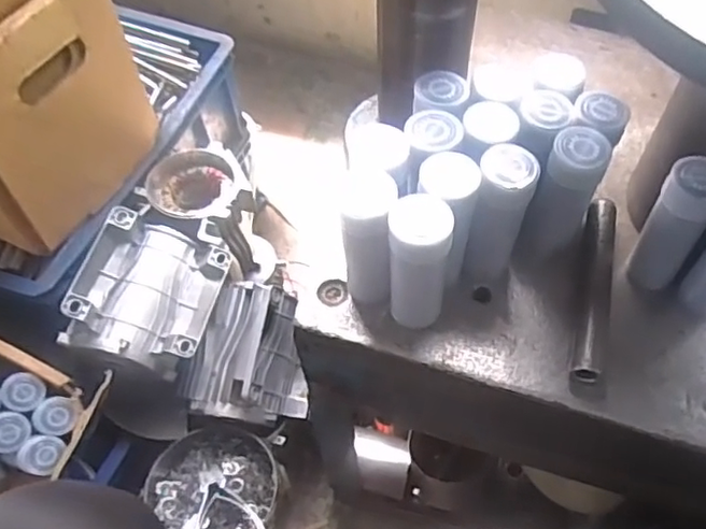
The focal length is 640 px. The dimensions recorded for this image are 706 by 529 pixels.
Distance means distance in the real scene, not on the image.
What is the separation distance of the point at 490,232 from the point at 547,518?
450 mm

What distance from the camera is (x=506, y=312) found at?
43.0cm

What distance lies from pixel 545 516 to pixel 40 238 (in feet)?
1.97

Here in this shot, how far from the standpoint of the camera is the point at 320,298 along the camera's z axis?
17.53 inches

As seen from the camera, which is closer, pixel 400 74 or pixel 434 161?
pixel 434 161

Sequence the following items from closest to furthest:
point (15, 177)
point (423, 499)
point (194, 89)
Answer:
point (15, 177), point (423, 499), point (194, 89)

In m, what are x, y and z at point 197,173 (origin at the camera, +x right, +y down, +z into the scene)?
(-0.168, -0.099, 0.741)

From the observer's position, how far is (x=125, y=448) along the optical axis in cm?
69.8

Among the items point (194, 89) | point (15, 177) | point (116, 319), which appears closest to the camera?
point (15, 177)

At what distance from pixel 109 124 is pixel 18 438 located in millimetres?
305

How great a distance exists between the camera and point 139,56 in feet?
2.60

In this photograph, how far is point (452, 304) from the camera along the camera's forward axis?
437 mm

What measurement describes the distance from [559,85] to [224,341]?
0.42m

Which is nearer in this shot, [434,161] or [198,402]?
[434,161]

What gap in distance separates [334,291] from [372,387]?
78mm

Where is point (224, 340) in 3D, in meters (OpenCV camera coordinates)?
(-0.128, 0.079, 0.672)

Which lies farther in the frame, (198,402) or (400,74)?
(198,402)

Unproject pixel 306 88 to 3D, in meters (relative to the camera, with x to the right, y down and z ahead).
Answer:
(-0.078, -0.314, 1.189)

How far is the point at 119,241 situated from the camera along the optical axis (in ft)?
2.16

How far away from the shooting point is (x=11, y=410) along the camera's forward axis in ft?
2.04

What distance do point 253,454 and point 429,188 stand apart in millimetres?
422

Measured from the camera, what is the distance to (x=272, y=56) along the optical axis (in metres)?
1.23

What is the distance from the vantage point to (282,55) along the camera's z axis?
4.041ft
